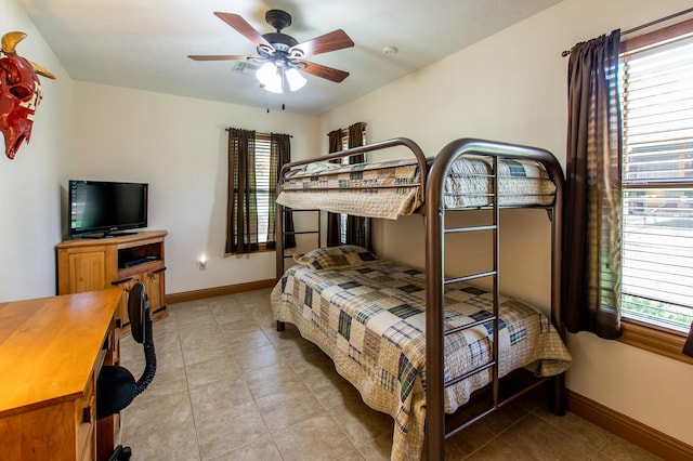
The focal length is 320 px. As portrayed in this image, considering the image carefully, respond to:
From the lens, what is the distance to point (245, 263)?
14.5 ft

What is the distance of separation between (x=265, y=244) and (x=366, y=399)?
10.1 feet

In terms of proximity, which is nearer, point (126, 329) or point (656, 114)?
point (656, 114)

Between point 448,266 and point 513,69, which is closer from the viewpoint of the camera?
point 513,69

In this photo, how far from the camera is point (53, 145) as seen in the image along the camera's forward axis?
268 centimetres

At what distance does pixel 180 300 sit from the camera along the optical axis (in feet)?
13.1

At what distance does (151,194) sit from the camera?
3.75 meters

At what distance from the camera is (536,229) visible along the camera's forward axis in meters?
2.20

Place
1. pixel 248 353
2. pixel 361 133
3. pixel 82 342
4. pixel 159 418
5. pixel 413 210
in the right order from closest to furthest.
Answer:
pixel 82 342 < pixel 413 210 < pixel 159 418 < pixel 248 353 < pixel 361 133

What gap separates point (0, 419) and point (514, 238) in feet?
8.50

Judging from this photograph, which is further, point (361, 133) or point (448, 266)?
point (361, 133)

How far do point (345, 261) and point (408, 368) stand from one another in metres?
1.80

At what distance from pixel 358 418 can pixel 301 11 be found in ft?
8.49

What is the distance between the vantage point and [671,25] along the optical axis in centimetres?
158

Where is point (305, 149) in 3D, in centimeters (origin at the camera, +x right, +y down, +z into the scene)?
(-60, -119, 478)

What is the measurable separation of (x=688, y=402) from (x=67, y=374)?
2614 mm

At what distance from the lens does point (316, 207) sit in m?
2.52

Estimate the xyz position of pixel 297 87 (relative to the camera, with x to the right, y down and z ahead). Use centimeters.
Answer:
(-38, -110, 247)

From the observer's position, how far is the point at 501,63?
2373mm

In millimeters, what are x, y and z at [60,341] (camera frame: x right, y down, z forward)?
(-1012, 392, 1143)

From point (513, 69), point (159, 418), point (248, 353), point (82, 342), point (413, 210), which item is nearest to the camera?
point (82, 342)

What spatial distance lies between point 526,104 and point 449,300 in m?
1.45

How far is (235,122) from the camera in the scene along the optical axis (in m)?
4.20
